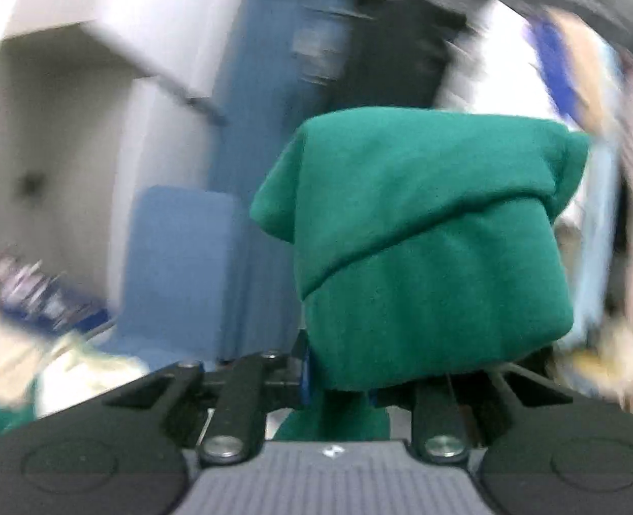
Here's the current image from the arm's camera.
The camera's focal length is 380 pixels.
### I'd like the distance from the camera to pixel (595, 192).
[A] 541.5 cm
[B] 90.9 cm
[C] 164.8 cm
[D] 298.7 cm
B

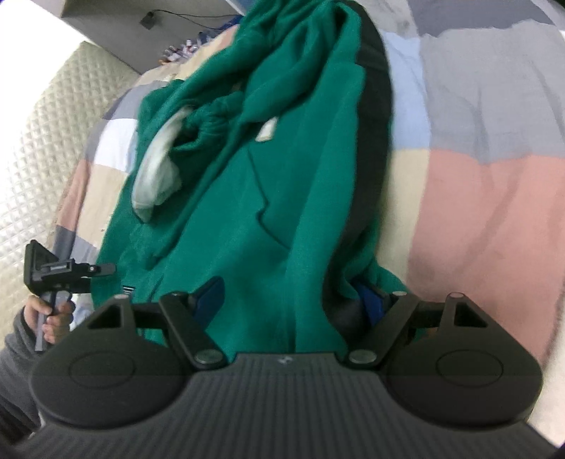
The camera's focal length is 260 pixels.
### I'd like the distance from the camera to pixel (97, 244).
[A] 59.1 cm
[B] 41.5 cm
A

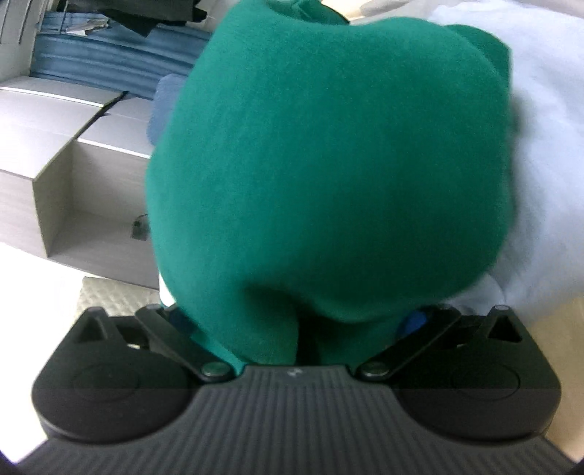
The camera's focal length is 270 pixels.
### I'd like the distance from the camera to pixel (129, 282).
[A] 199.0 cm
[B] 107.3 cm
B

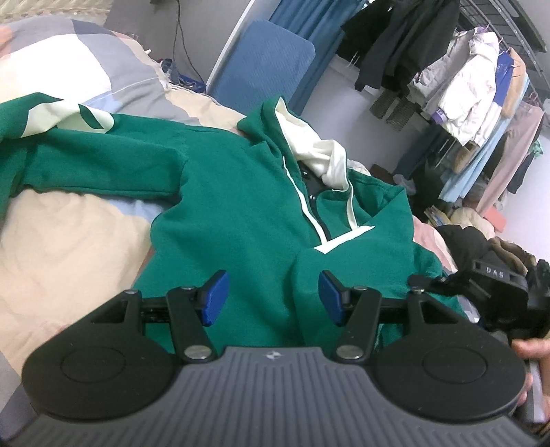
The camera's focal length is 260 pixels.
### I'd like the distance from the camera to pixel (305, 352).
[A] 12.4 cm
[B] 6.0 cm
B

